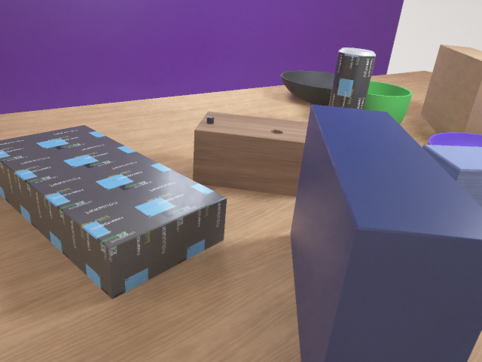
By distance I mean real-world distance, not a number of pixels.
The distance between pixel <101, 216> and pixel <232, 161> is 6.8 in.
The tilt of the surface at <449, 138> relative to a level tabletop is 69 degrees.
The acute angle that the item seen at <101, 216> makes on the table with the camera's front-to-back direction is 50 degrees.
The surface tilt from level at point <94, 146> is 0 degrees.
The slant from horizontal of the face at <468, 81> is 90 degrees.
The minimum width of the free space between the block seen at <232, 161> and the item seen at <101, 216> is 2.1 in.
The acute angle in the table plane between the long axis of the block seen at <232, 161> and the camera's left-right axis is 7 degrees.
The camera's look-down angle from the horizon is 25 degrees.
